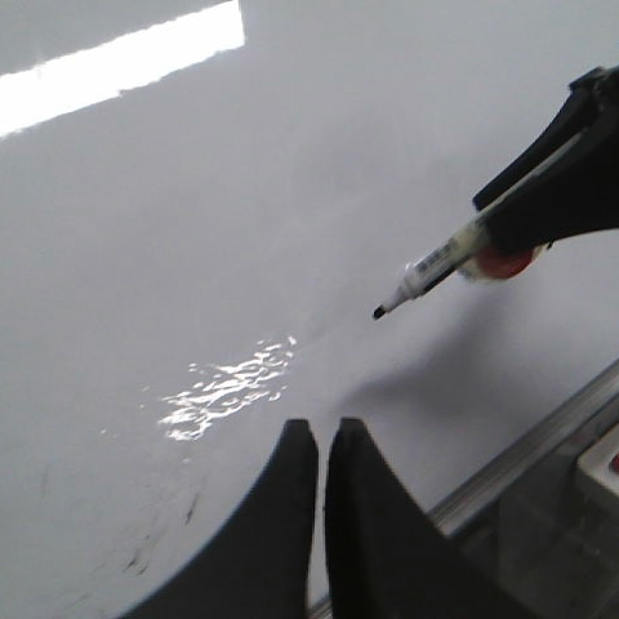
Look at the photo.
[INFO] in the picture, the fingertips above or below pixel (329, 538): Above
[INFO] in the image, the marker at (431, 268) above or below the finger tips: Above
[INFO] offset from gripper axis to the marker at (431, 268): Right 2.1 inches / down 1.1 inches
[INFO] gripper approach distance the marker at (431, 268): 7.4 inches
